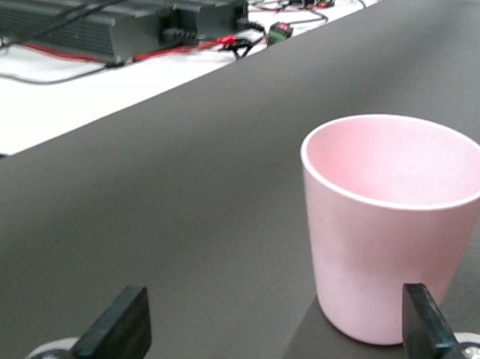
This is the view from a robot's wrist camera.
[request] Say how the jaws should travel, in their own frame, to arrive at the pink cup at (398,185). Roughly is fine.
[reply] 0.05 m to the right, 0.04 m up, 0.05 m forward
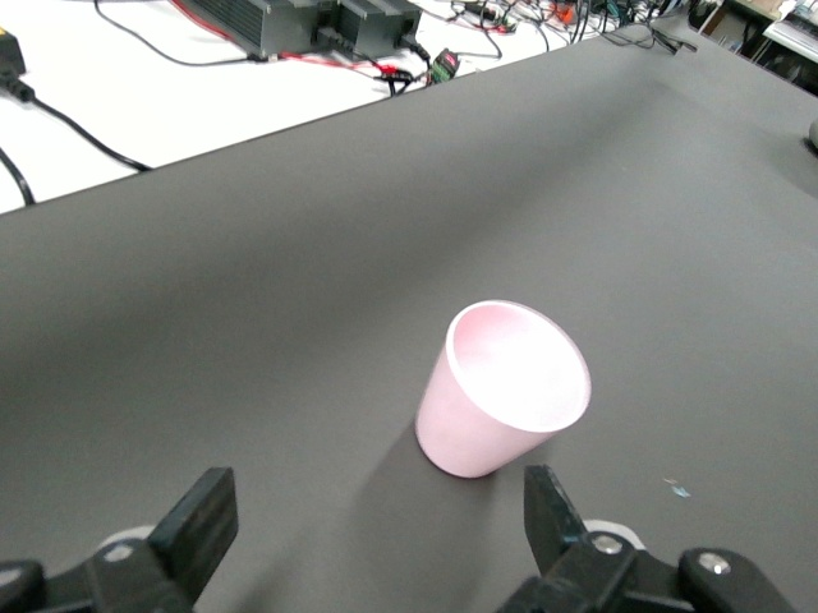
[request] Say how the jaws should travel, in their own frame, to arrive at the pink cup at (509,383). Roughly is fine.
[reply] 0.07 m to the right, 0.01 m up, 0.12 m forward
